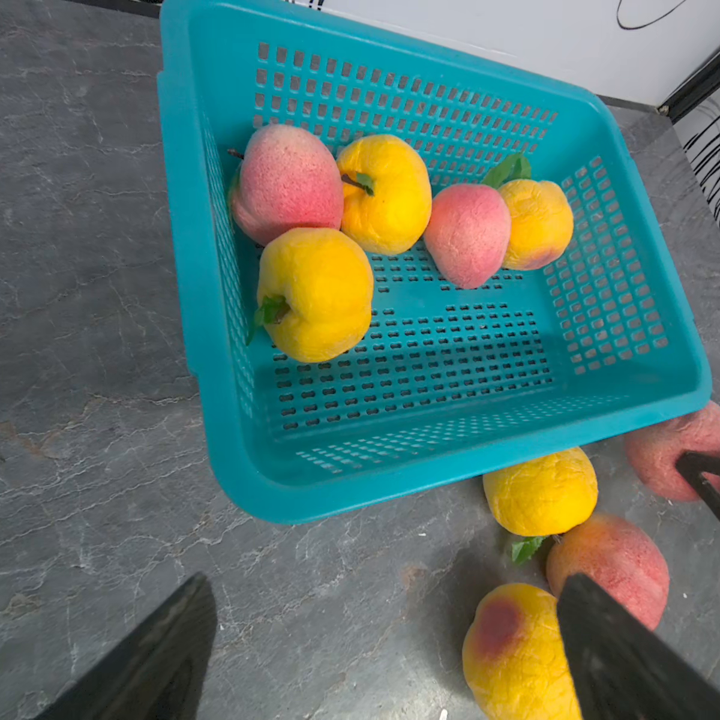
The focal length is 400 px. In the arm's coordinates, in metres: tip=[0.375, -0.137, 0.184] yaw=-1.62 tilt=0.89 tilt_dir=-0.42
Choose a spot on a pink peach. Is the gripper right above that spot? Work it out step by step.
Pink peach: at (467, 233)
Spot straight below the gripper: (268, 547)
Offset right in the image ~ 0.114 m
Offset up in the image ~ 0.201 m
Image right, in the arm's axes = (cos(yaw), sin(yaw)) = (cos(-1.62), sin(-1.62)) = (-0.049, -0.999)
Image up, in the arm's axes = (-sin(yaw), cos(yaw)) = (0.999, -0.049)
Move = offset right * image right + offset up * image up = 0.114 * (-0.049, -0.999) + 0.201 * (0.999, -0.049) = (0.195, -0.124) m
Target = tip + move = (0.375, -0.137) + (0.195, -0.124) = (0.570, -0.261) m
Length of the move = sqrt(0.195**2 + (-0.124)**2) = 0.231 m
Lined up (within 0.02 m)? 0.231 >= 0.02, so no
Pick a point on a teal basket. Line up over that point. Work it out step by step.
Teal basket: at (511, 371)
Spot straight below the gripper: (268, 547)
Offset right in the image ~ 0.200 m
Offset up in the image ~ 0.132 m
Image right, in the arm's axes = (cos(yaw), sin(yaw)) = (cos(-1.62), sin(-1.62)) = (-0.049, -0.999)
Image up, in the arm's axes = (-sin(yaw), cos(yaw)) = (0.999, -0.049)
Move = offset right * image right + offset up * image up = 0.200 * (-0.049, -0.999) + 0.132 * (0.999, -0.049) = (0.122, -0.206) m
Target = tip + move = (0.375, -0.137) + (0.122, -0.206) = (0.497, -0.343) m
Length of the move = sqrt(0.122**2 + (-0.206)**2) = 0.239 m
Lined up to begin with (within 0.02 m)? 0.239 >= 0.02, so no
